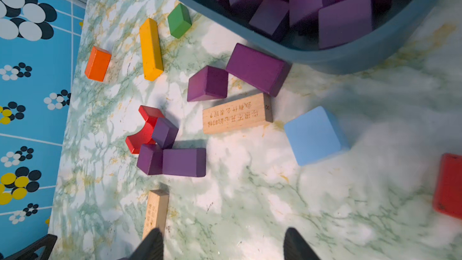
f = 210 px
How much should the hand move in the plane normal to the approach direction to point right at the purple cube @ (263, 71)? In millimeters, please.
Move 39mm to the right and 39mm up.
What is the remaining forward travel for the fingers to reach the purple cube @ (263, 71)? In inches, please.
Around 4.8in to go.
